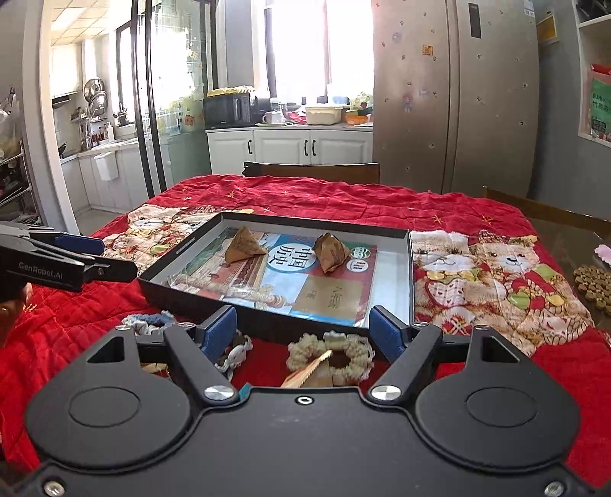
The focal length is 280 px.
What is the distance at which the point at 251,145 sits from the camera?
204.8 centimetres

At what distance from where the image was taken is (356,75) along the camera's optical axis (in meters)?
1.957

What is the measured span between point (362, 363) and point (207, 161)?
2.414m

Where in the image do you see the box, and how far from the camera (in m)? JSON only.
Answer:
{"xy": [199, 296], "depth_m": 0.281}

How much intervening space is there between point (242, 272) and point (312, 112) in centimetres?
175.6

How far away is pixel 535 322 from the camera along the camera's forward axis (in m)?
0.253

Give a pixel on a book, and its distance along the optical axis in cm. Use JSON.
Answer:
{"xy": [305, 283], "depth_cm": 35.7}

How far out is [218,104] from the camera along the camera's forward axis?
2018 mm

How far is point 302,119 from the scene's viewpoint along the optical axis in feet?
6.522

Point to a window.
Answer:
(301,46)

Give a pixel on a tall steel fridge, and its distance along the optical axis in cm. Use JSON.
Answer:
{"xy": [454, 95], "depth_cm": 113.3}

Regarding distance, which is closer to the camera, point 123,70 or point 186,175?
point 186,175

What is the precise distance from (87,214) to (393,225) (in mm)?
3718

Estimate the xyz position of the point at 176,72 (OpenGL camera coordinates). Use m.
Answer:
(-1.020, 1.337, -1.823)

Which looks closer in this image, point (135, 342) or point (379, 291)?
point (135, 342)

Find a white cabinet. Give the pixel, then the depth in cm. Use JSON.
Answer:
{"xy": [288, 147], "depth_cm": 195.0}

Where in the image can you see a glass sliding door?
[152,95]

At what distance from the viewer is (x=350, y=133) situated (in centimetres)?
176.3

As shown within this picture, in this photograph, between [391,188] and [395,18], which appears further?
[395,18]

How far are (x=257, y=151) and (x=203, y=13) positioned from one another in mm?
1470

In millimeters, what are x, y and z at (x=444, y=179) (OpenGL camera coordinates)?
(733, 315, -1335)

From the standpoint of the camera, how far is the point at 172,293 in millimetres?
296

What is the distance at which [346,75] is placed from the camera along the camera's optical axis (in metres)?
1.992
